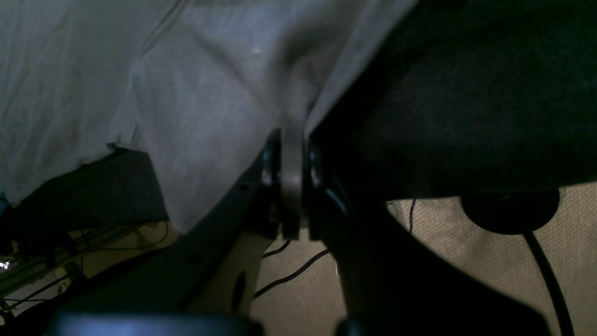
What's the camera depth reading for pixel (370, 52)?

roughly 9.3 cm

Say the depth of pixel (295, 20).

roughly 10.2 cm

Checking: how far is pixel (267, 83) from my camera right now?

roughly 11.0 cm

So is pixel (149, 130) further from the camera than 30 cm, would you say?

no

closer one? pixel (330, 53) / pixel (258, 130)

pixel (330, 53)

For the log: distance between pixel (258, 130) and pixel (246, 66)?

roughly 2.8 cm

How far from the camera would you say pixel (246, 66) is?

roughly 11.1 cm

